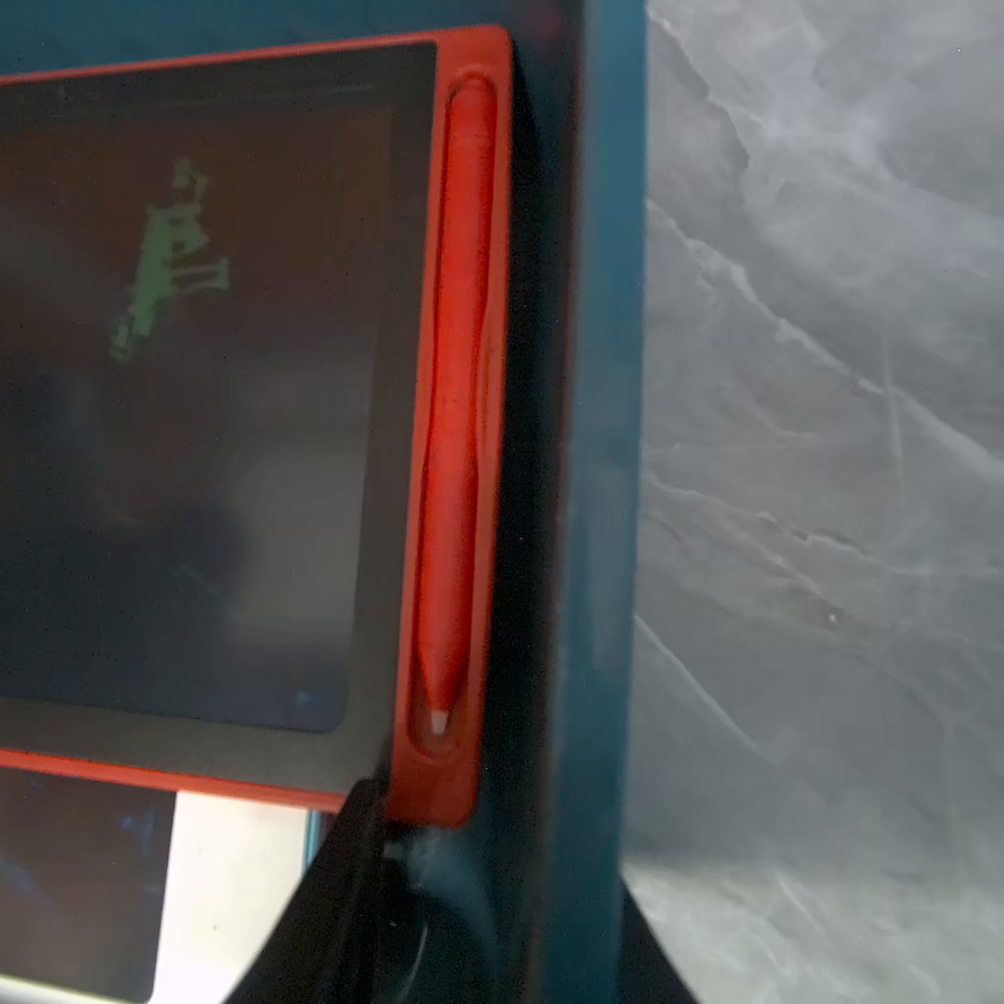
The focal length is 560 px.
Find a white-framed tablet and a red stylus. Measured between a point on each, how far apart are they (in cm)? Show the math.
White-framed tablet: at (216, 871), depth ≈ 10.2 cm
Red stylus: at (459, 347), depth ≈ 10.2 cm
Difference in the image plane ≈ 9.9 cm
Depth difference = 10.2 - 10.2 = 0.0 cm
Total distance = √(difference in the image plane² + depth difference²) = √(9.9² + 0.0²) = 9.9 cm
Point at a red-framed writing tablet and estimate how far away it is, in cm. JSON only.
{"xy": [23, 391], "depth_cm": 12.1}
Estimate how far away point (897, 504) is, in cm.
12.3
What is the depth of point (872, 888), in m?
0.113
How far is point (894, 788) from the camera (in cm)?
11.5
